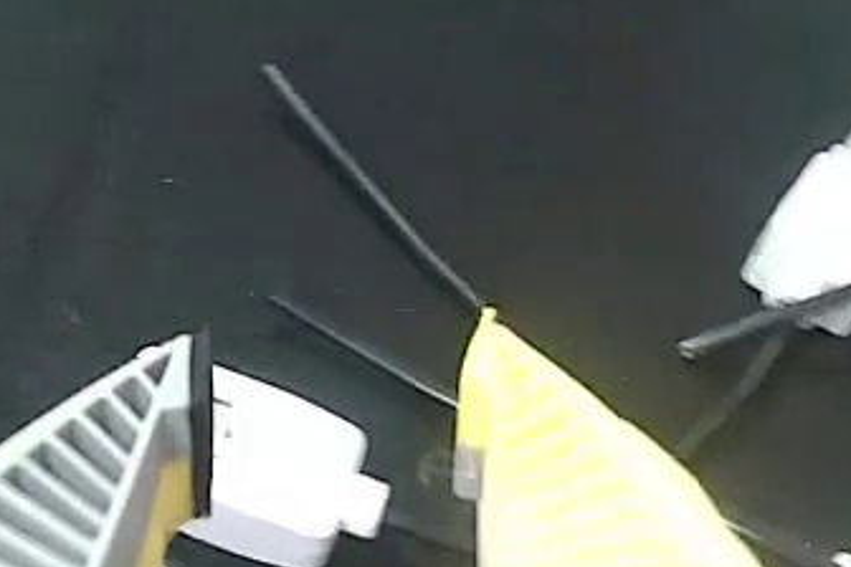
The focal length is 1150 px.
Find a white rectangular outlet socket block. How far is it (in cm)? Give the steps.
Position in the image: (287, 487)
Opposite edges: (257, 560), (313, 405)
Apparent size = √((313 − 257)² + (560 − 405)²) = 165 px
Actual size ≈ 3.2 cm
Depth = focal length × actual size ÷ apparent size = 1150 × 3.2 ÷ 165 = 22.3 cm
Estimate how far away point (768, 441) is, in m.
0.269
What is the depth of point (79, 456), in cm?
11.0
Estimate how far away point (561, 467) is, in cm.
10.5
